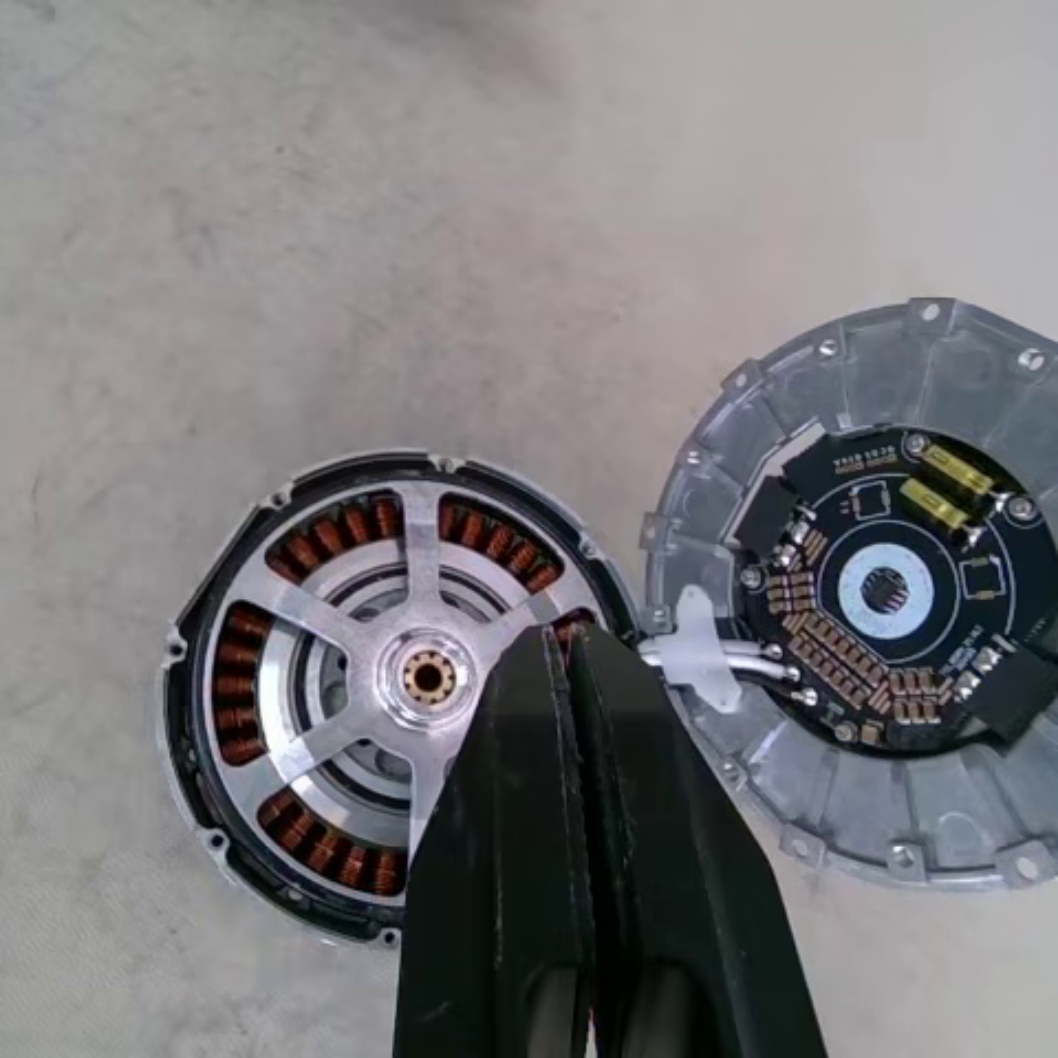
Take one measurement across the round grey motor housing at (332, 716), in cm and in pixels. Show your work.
True span ≈ 8.7 cm
Edges: (217, 860), (523, 479)
Apparent span = √((523 − 217)² + (860 − 479)²) = 489 px
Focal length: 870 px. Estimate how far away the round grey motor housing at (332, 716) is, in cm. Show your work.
Depth = focal length × true span / apparent span = 870 × 8.7 / 489 = 15.5 cm
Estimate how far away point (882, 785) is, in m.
0.13
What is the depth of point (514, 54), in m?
0.26
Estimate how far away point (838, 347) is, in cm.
14.0
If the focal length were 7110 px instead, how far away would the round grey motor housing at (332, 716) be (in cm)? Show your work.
Depth = focal length × true span / apparent span = 7110 × 8.7 / 489 = 126.5 cm
